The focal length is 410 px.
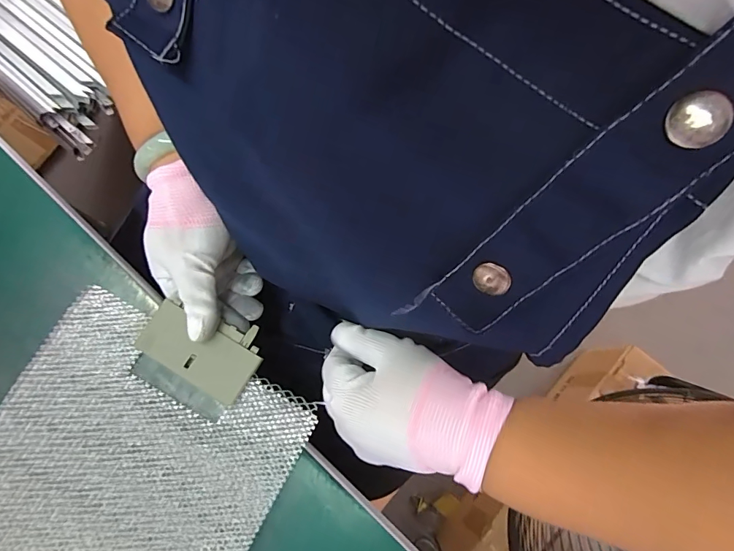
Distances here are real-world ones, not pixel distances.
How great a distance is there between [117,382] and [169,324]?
5.4cm

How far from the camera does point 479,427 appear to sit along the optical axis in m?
0.232

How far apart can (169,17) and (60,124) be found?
1.580 feet

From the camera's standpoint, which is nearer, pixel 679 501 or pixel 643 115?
pixel 643 115

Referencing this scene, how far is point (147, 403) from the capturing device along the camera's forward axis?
29.6 centimetres

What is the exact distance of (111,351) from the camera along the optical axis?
0.302 m

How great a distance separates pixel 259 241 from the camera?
10.58 inches

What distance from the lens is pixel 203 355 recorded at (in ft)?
0.980

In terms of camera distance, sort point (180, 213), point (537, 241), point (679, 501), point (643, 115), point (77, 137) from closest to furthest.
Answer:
1. point (643, 115)
2. point (537, 241)
3. point (679, 501)
4. point (180, 213)
5. point (77, 137)

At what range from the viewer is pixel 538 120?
0.135 metres

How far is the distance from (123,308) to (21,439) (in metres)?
0.109

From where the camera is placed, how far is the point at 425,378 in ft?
0.832

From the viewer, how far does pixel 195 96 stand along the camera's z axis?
7.09 inches

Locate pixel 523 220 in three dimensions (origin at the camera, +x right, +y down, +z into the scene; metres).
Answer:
(0.054, -0.019, 0.146)

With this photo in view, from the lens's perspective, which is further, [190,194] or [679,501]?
[190,194]

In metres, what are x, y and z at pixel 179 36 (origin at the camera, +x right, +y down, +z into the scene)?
(-0.076, -0.096, 0.165)

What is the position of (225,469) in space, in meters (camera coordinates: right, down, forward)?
(-0.098, 0.134, 0.285)

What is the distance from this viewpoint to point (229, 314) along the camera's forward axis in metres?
0.308

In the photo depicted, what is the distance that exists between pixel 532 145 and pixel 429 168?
0.122 feet

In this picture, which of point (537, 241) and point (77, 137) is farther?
point (77, 137)

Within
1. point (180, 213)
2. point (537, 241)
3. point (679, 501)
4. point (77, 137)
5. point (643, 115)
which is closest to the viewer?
point (643, 115)

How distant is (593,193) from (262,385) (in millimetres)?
246

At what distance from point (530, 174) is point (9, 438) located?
1.203 feet
